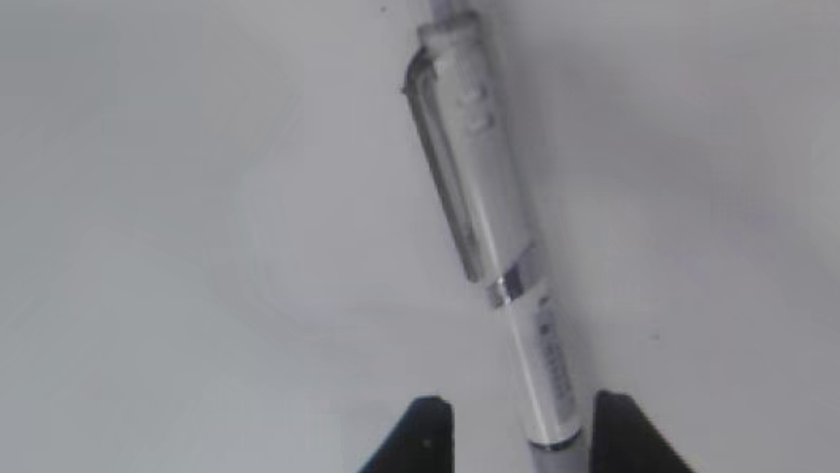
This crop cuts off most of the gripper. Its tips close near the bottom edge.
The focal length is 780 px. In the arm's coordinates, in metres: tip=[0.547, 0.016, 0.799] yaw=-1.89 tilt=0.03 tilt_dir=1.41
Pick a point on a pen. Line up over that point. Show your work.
Pen: pixel (455, 107)
Going straight down, the gripper lands at: (525, 359)
Gap right in the picture ≈ -0.013 m
Gap up in the picture ≈ 0.047 m
Picture right, in the arm's axes = (cos(yaw), sin(yaw)) = (cos(-1.89), sin(-1.89)) = (-0.314, -0.949)
Picture up, in the arm's axes = (-sin(yaw), cos(yaw)) = (0.949, -0.314)
Move = gap right * picture right + gap up * picture up = -0.013 * (-0.314, -0.949) + 0.047 * (0.949, -0.314) = (0.049, -0.002) m
Goal = tip + move = (0.547, 0.016) + (0.049, -0.002) = (0.596, 0.014) m
Length of the move = sqrt(0.049^2 + (-0.002)^2) = 0.049 m
Lined up before the move (within 0.02 m)? 0.049 >= 0.02, so no
